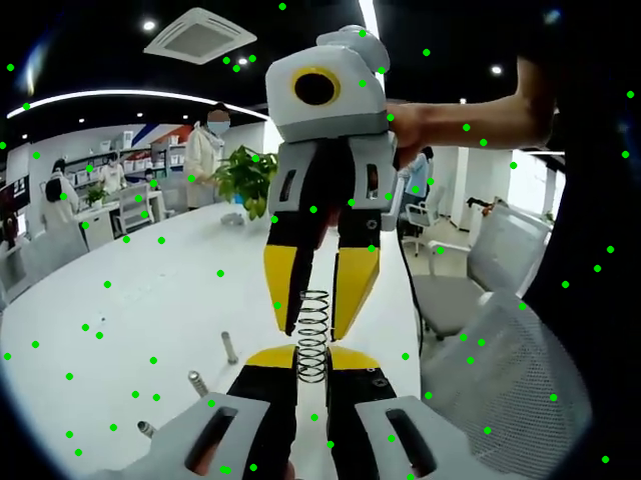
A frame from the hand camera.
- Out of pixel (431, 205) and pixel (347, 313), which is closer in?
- pixel (347, 313)
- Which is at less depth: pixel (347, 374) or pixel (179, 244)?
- pixel (347, 374)
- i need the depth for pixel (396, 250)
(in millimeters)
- about 684 millimetres
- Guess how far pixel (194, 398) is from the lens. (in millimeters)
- about 188 millimetres
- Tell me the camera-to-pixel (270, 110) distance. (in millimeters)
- about 114 millimetres
